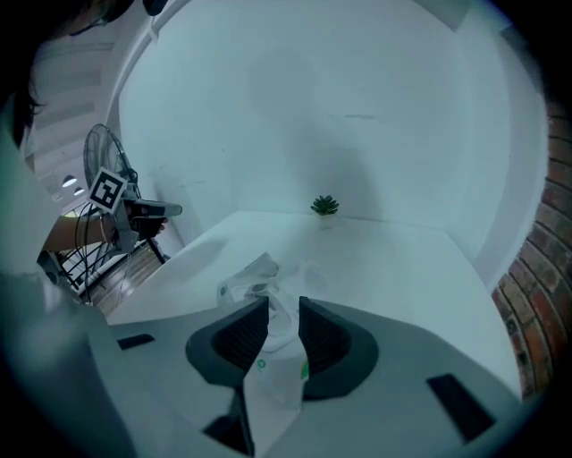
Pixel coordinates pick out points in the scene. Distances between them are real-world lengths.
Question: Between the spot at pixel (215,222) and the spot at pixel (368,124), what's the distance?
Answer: 724 millimetres

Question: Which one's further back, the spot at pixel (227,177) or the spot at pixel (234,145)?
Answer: The spot at pixel (227,177)

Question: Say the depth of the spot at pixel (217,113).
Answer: 369 millimetres

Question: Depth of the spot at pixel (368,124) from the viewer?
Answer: 263 millimetres

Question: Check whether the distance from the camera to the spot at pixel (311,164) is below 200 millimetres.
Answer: No

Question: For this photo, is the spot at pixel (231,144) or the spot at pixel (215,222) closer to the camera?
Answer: The spot at pixel (231,144)

